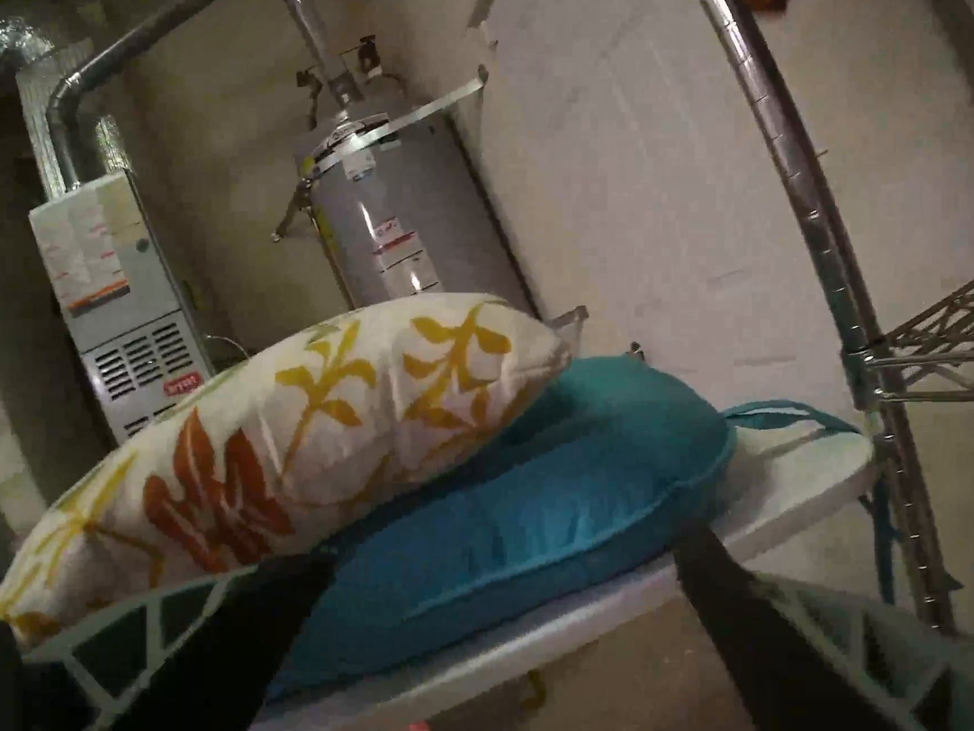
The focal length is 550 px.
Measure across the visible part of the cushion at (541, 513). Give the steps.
Physical size ≈ 30.7 cm
Endpoints: (300, 690), (700, 397)
Apparent size = √((700 − 300)² + (690 − 397)²) = 496 px
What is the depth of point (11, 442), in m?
1.384
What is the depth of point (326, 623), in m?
0.284
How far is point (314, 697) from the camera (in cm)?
31.3
